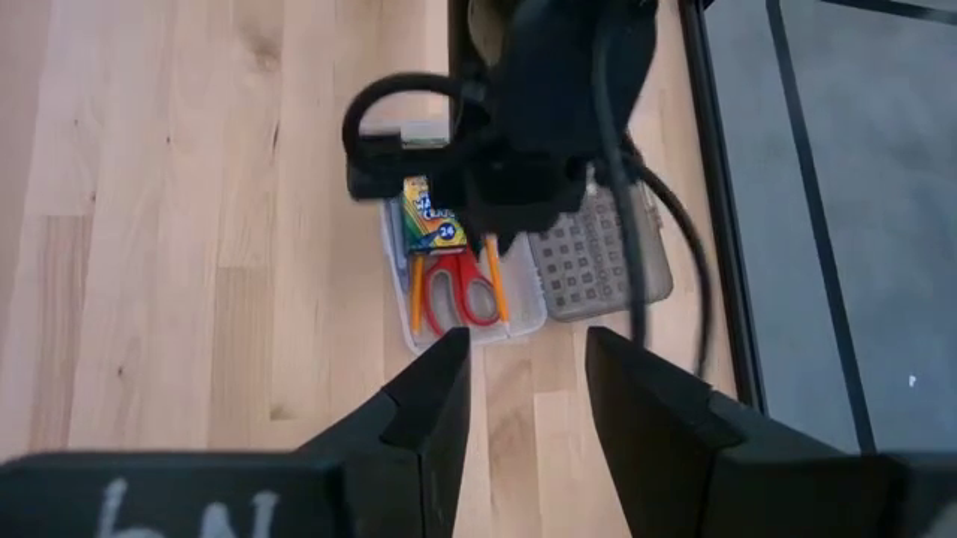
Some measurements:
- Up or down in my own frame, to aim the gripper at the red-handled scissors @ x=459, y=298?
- Down.
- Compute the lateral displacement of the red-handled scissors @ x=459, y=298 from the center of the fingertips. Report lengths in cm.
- Left 2.5 cm.
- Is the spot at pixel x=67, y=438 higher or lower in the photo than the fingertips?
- Lower.
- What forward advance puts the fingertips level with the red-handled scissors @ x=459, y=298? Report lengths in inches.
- ~13.0 in.
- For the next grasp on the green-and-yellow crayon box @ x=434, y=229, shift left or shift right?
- Left.
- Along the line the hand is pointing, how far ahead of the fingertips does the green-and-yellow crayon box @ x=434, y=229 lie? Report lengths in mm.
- ~322 mm.
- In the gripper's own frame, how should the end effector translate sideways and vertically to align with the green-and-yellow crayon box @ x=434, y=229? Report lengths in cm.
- Left 4.7 cm; down 6.2 cm.
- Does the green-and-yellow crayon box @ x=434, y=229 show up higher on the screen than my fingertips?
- Yes.
